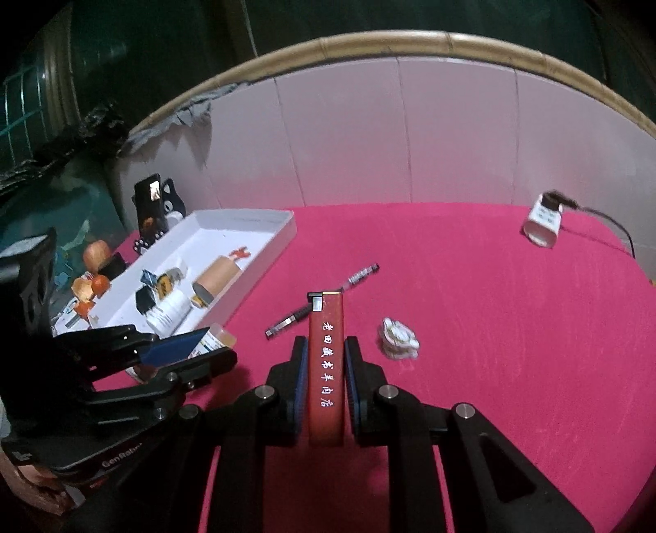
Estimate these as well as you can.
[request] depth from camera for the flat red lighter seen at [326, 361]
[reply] 11.2cm
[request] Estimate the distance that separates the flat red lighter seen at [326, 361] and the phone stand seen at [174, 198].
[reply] 52.8cm
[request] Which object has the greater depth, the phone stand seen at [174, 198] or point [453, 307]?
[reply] the phone stand seen at [174, 198]
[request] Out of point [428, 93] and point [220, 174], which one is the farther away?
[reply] point [220, 174]
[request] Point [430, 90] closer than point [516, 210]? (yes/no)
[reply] yes
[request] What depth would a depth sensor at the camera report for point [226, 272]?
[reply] 27.0cm
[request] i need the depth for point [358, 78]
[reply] 29.0cm
